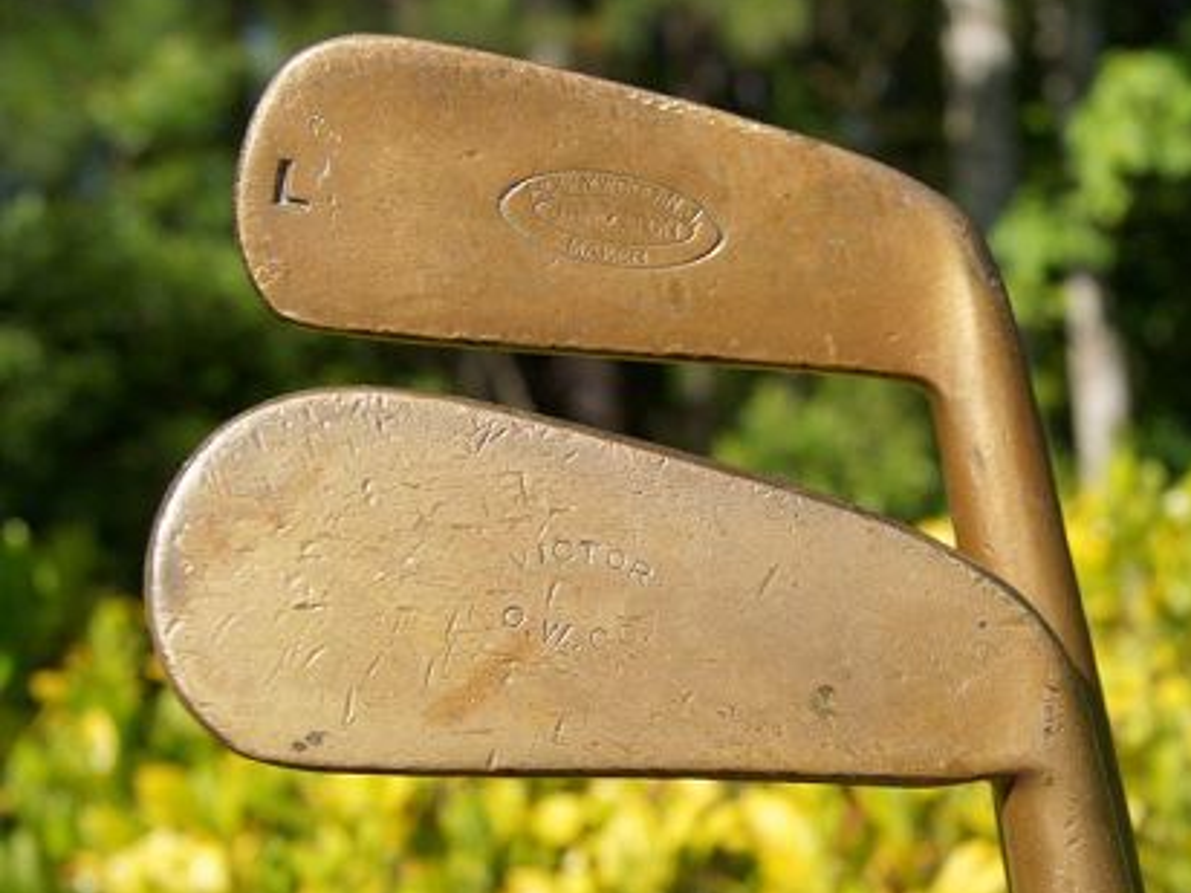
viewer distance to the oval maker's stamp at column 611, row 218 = 333mm.
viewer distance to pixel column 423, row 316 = 326mm.
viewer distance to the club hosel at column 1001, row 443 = 349mm.
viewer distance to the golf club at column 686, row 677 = 311mm.
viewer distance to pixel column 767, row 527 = 316mm.
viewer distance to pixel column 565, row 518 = 308mm.
